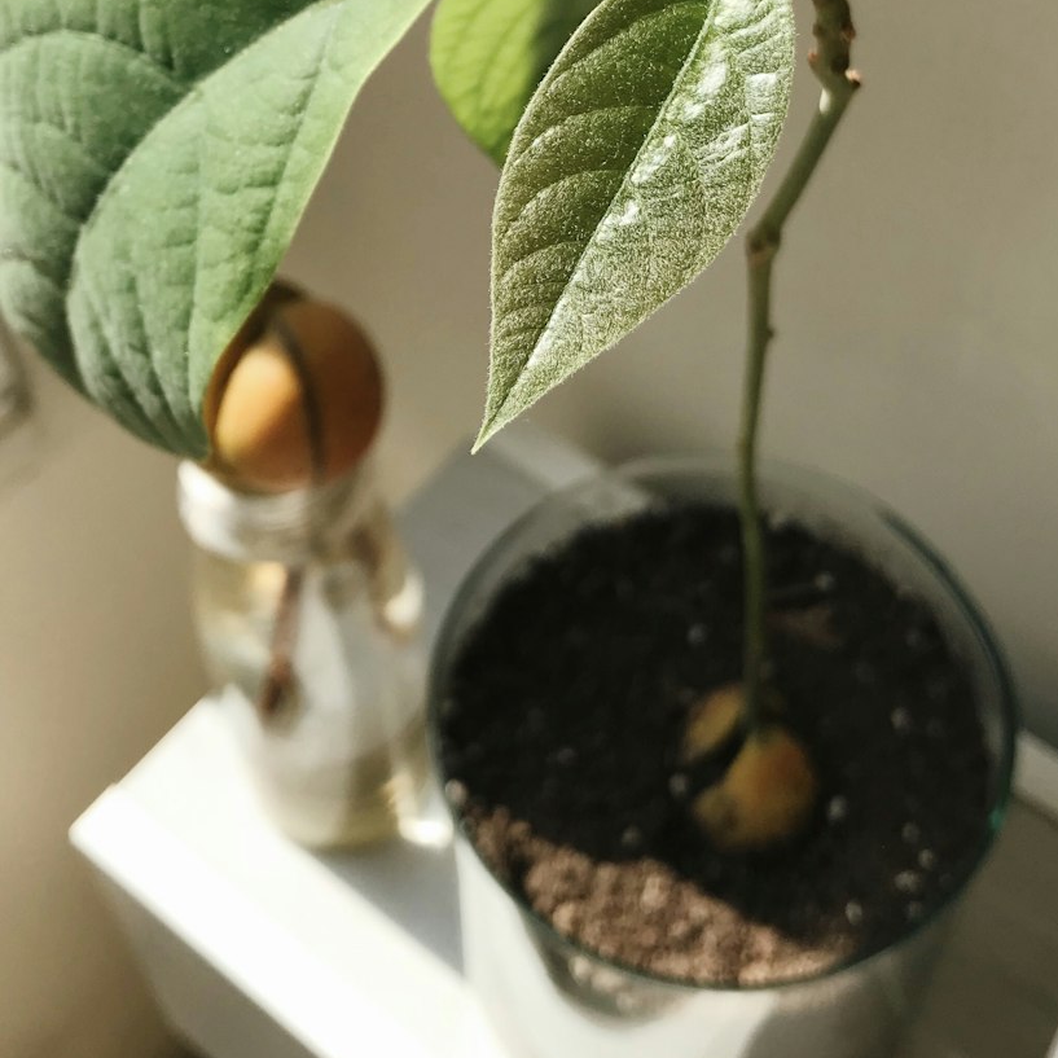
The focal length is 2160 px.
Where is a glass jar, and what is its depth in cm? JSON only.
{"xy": [314, 652], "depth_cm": 53.0}
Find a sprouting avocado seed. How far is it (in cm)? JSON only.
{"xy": [297, 399], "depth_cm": 47.4}
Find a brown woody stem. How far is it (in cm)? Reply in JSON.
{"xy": [772, 228], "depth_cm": 36.9}
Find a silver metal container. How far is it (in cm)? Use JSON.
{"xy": [676, 1024], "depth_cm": 44.8}
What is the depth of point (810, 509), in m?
0.522
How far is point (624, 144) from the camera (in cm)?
29.2
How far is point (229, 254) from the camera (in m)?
0.335
